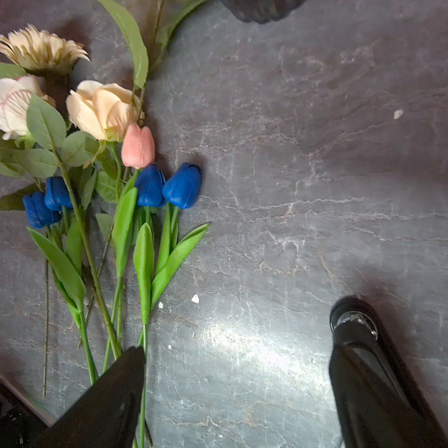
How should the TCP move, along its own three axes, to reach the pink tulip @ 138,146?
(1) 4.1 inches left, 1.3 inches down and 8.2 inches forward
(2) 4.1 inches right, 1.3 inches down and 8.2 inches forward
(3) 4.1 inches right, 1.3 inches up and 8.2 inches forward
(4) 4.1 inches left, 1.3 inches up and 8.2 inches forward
4
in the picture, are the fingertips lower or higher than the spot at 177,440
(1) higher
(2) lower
1
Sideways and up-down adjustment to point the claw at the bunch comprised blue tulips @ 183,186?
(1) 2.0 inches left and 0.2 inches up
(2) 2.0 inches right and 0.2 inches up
1
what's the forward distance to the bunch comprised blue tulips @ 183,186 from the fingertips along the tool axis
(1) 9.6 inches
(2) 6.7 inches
2
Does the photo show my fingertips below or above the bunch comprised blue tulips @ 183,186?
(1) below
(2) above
1
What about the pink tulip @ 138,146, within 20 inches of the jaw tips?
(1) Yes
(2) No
1
